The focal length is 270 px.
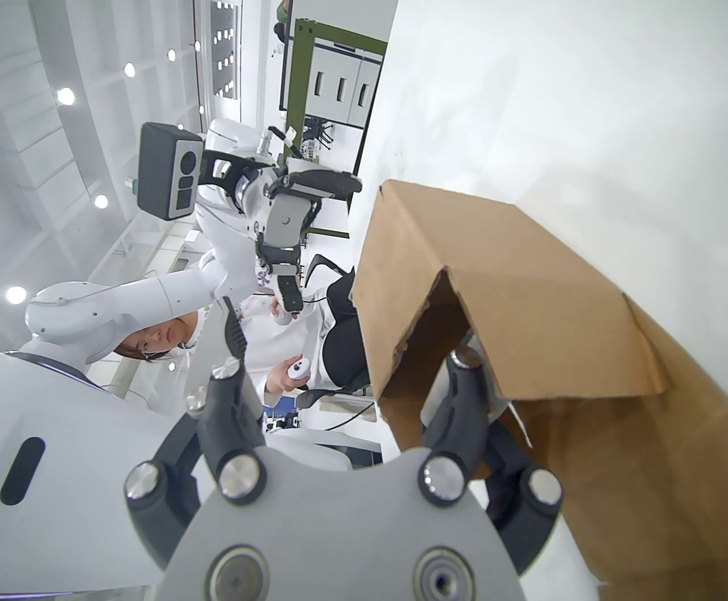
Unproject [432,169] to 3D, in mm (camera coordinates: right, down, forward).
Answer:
(68, -106, 252)

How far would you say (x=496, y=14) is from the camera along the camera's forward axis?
0.170m

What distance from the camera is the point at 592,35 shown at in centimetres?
10.8

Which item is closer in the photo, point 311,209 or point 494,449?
point 494,449

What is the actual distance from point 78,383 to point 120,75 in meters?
5.593

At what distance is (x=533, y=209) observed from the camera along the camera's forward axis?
0.139m

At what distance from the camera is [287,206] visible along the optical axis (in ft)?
0.803

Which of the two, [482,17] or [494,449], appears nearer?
[494,449]

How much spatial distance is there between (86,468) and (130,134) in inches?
226.46

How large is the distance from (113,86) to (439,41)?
567.1 centimetres

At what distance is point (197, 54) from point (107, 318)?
675.3 centimetres

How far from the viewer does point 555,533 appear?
10.7 cm

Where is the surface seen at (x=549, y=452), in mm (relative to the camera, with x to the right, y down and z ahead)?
(86, 77, 115)

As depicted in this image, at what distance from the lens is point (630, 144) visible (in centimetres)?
9.5

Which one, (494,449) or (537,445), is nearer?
(494,449)

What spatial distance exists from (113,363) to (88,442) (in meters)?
5.002

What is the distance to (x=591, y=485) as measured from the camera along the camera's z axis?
9.6 centimetres

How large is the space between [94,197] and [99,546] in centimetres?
538.5

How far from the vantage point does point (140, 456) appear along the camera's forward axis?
13.13 inches

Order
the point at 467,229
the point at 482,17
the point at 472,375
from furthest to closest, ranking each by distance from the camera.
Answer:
the point at 482,17, the point at 467,229, the point at 472,375

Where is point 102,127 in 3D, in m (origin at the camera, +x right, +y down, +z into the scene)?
(-3.746, -2.256, 3.648)

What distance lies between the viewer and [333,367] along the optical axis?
2.731ft

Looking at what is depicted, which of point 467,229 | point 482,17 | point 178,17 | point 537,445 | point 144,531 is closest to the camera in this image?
point 144,531
